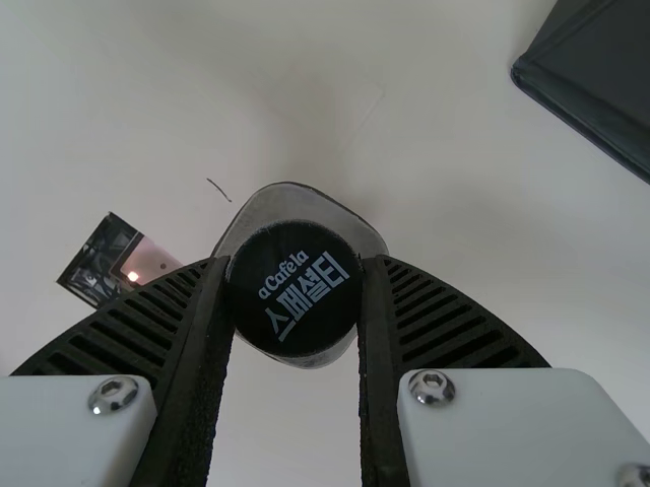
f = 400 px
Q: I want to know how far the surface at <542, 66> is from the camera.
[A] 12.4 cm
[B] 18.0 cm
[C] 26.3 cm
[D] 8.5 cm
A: C
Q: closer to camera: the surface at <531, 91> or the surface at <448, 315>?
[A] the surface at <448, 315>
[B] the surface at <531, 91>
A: A
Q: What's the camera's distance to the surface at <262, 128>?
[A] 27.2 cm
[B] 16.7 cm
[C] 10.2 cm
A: A
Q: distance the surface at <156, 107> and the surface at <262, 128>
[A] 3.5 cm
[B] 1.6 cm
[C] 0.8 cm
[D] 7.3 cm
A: D
